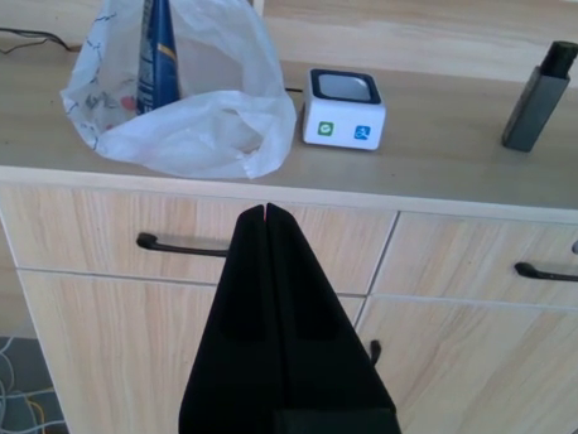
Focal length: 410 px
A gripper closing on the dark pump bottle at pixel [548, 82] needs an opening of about 4.5 cm.
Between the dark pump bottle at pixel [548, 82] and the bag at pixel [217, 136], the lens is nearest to the bag.
